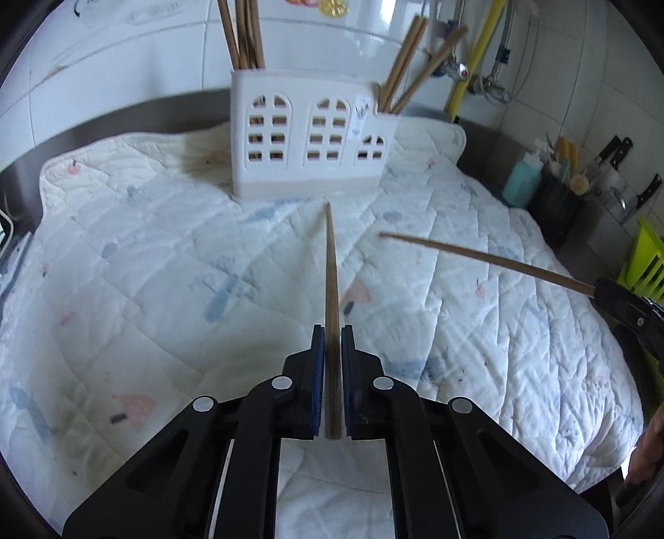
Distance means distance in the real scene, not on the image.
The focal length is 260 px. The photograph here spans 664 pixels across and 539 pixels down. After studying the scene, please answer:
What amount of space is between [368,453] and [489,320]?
155mm

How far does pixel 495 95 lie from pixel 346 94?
0.372 meters

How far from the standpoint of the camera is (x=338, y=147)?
25.8 centimetres

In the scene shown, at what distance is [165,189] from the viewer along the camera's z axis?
0.858ft

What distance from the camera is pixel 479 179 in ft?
1.624

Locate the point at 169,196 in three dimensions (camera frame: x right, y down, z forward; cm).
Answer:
(-19.7, -8.6, 25.3)

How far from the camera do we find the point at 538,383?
5.97 inches

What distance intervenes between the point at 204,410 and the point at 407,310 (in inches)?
6.39

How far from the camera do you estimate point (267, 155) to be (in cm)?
23.8

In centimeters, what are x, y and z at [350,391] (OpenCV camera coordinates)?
(0.5, 4.1, 7.8)

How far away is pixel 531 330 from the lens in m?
0.191

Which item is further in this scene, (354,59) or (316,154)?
(354,59)

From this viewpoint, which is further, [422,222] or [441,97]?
[441,97]

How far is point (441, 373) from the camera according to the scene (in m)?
0.157

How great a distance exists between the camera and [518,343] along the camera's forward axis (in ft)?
0.595

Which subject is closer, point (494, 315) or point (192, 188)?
point (494, 315)

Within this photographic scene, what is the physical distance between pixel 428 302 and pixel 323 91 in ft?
0.708
